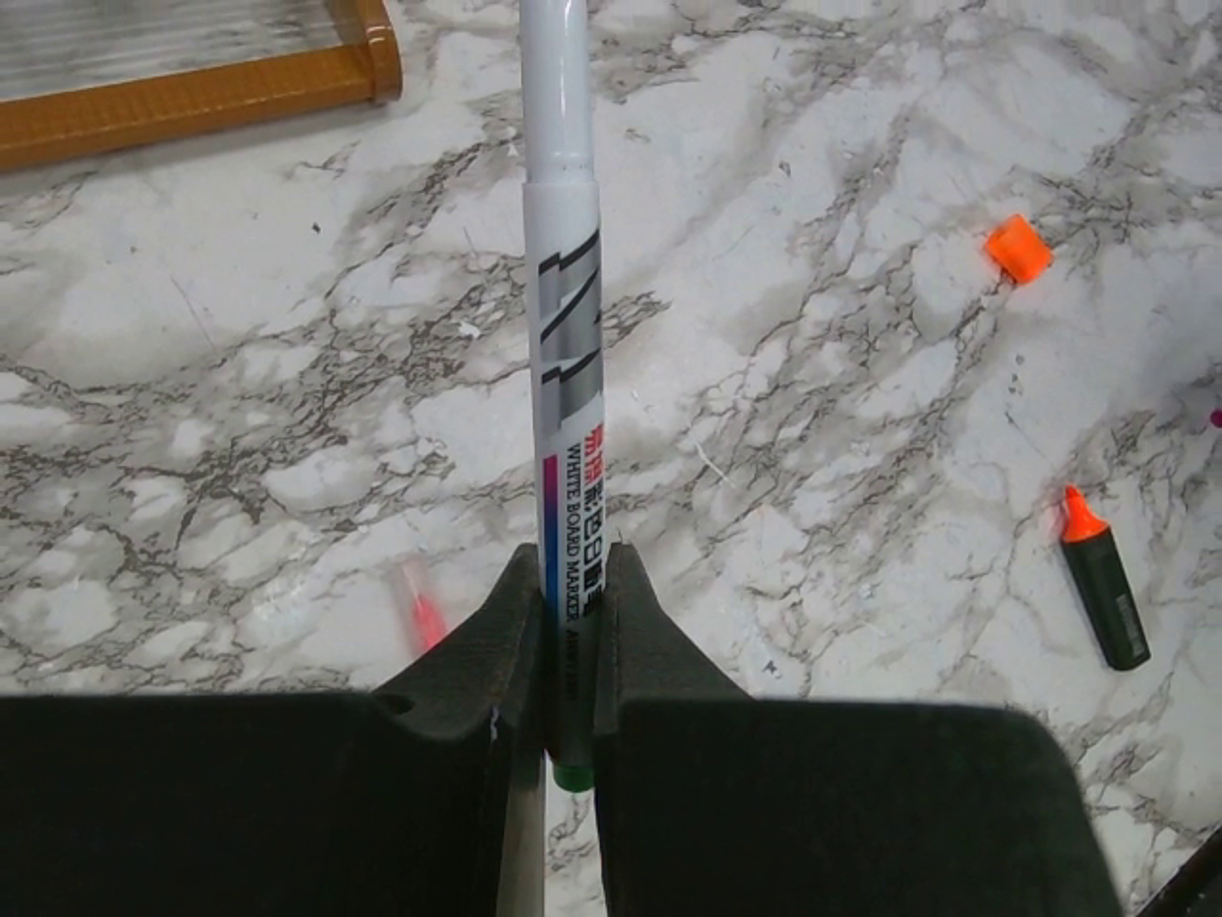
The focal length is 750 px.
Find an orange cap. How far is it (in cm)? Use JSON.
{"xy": [1012, 247], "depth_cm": 40.0}
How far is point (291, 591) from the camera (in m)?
0.273
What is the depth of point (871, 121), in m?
0.398
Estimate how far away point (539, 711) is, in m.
0.089
